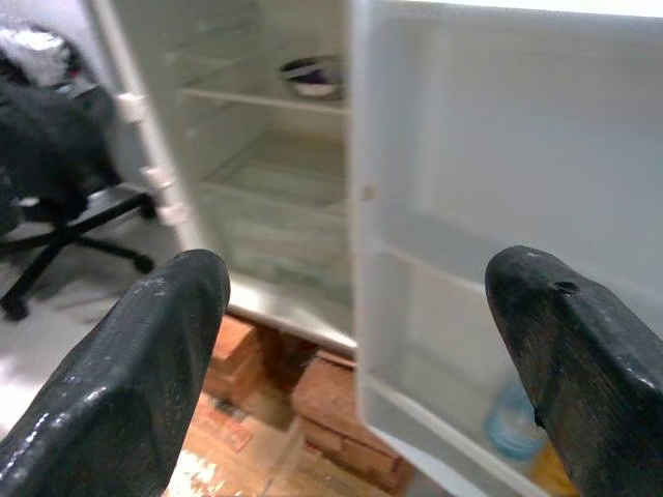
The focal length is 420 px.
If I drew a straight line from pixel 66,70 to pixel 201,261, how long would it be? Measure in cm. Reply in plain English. Looks like 143.2 cm.
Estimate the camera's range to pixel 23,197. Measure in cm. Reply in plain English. Roughly 94.2 cm.
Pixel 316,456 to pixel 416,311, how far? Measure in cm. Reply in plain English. Straight line: 52.6 cm.
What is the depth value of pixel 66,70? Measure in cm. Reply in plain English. The depth is 120.3 cm.
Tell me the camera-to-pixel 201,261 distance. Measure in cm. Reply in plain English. It's roughly 9.0 cm from the lens.
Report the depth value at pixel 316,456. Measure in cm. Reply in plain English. Looks like 87.7 cm.
